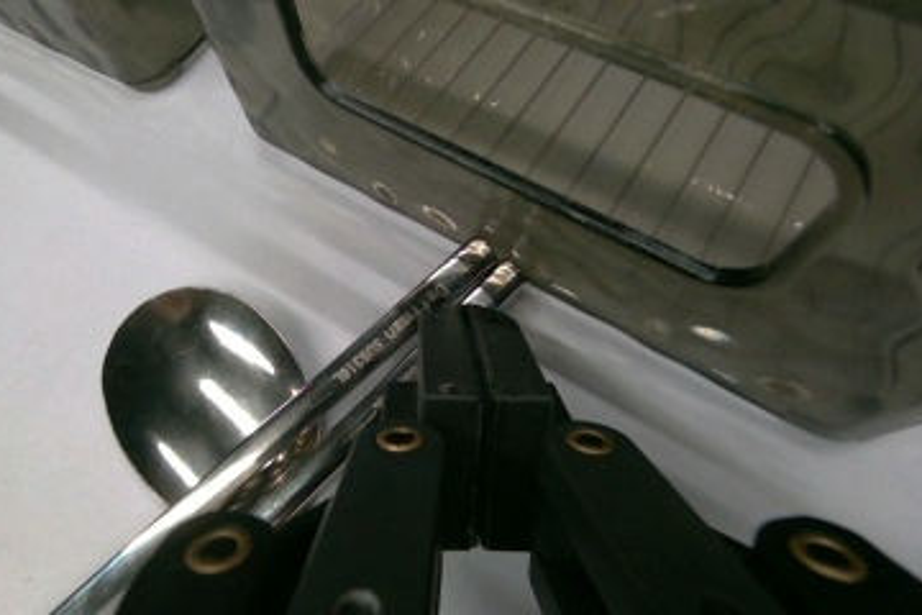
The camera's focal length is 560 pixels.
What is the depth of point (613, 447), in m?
0.066
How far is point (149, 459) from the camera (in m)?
0.101
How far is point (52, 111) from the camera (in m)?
0.158
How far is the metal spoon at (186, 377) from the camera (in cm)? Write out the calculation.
True size ≈ 3.4 cm
Edge pixels: (120, 440), (256, 313)
Size in the image = √((256 − 120)² + (440 − 313)²) = 186 px
Depth = focal length × true size / size in the image = 560 × 3.4 / 186 = 10.2 cm
